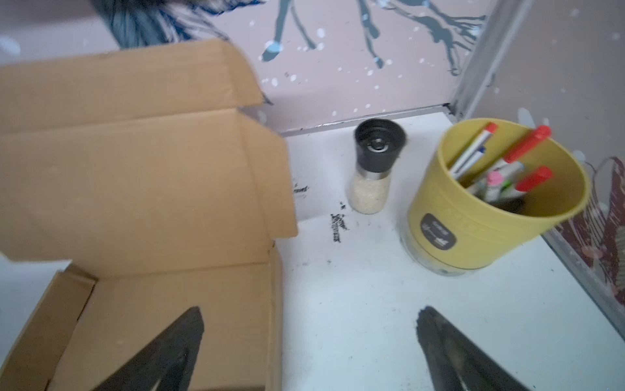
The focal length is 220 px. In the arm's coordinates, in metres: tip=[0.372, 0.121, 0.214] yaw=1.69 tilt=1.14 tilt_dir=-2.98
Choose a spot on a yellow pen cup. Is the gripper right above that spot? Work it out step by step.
Yellow pen cup: pixel (489, 209)
Where the gripper would land: (324, 355)
Gap right in the picture ≈ 0.137 m
Gap up in the picture ≈ 0.077 m
Picture right, in the arm's axes = (cos(yaw), sin(yaw)) = (cos(1.69), sin(1.69)) = (-0.119, 0.993)
Picture up, in the arm's axes = (-sin(yaw), cos(yaw)) = (-0.993, -0.119)
Move = gap right × picture right + gap up × picture up = 0.137 × (-0.119, 0.993) + 0.077 × (-0.993, -0.119) = (-0.093, 0.127) m
New position = tip + move = (0.372, 0.121) + (-0.093, 0.127) = (0.279, 0.248) m
Distance to move = √((-0.093)² + 0.127²) = 0.157 m
Lined up (within 0.02 m)? 0.157 ≥ 0.02, so no
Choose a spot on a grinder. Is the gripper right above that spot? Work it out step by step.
Grinder: pixel (373, 169)
Where the gripper would land: (324, 355)
Gap right in the picture ≈ 0.072 m
Gap up in the picture ≈ 0.175 m
Picture right, in the arm's axes = (cos(yaw), sin(yaw)) = (cos(1.69), sin(1.69)) = (-0.119, 0.993)
Picture up, in the arm's axes = (-sin(yaw), cos(yaw)) = (-0.993, -0.119)
Move = gap right × picture right + gap up × picture up = 0.072 × (-0.119, 0.993) + 0.175 × (-0.993, -0.119) = (-0.182, 0.051) m
New position = tip + move = (0.372, 0.121) + (-0.182, 0.051) = (0.190, 0.172) m
Distance to move = √((-0.182)² + 0.051²) = 0.189 m
Lined up (within 0.02 m)? 0.189 ≥ 0.02, so no
